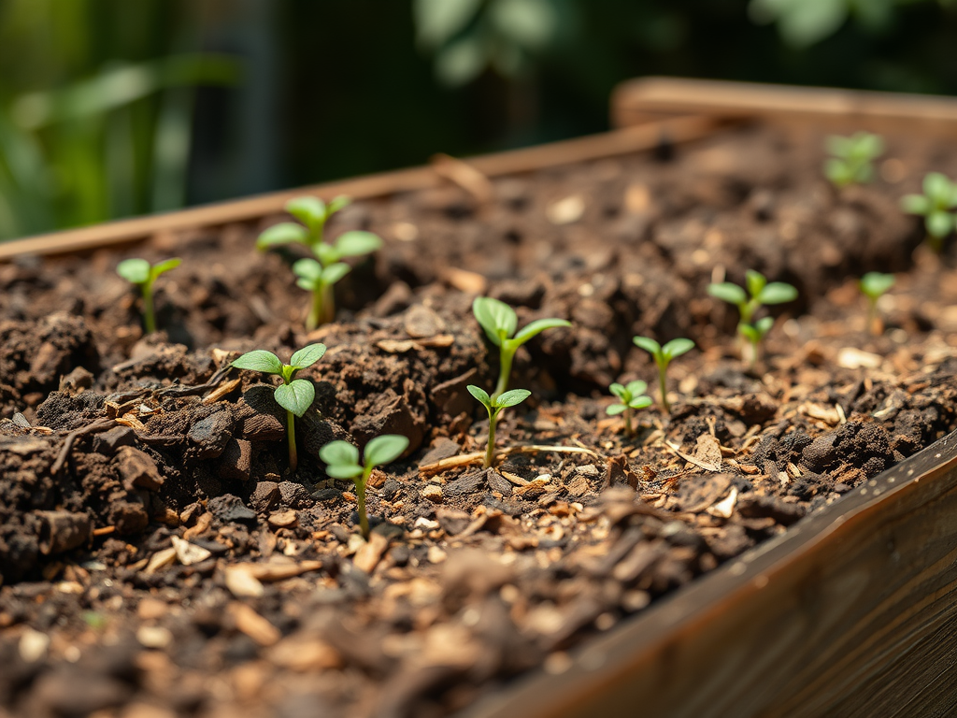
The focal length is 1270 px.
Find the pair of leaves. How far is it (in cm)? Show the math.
Pixel: (508, 323)
Opposite edges: (472, 312), (570, 325)
Size in pixels = sqrt((570 - 472)**2 + (325 - 312)**2) = 99 px
Physical size ~ 4.2 cm
Depth = focal length * physical size / size in pixels = 1270 * 4.2 / 99 = 53.9 cm
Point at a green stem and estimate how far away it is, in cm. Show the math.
Pixel: (292, 440)
Opposite edges: (287, 409), (293, 473)
Size in pixels = sqrt((293 - 287)**2 + (473 - 409)**2) = 64 px
Physical size ~ 2.5 cm
Depth = focal length * physical size / size in pixels = 1270 * 2.5 / 64 = 49.6 cm
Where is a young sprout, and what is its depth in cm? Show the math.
Pixel: (289, 386)
Opposite edges: (271, 351), (294, 471)
Size in pixels = sqrt((294 - 271)**2 + (471 - 351)**2) = 122 px
Physical size ~ 4.7 cm
Depth = focal length * physical size / size in pixels = 1270 * 4.7 / 122 = 48.9 cm
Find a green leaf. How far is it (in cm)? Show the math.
Pixel: (538, 328)
Opposite edges: (514, 339), (565, 320)
Size in pixels = sqrt((565 - 514)**2 + (339 - 320)**2) = 54 px
Physical size ~ 2.3 cm
Depth = focal length * physical size / size in pixels = 1270 * 2.3 / 54 = 54.1 cm
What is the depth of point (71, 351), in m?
0.548
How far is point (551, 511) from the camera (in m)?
0.481
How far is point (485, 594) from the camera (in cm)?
40.7
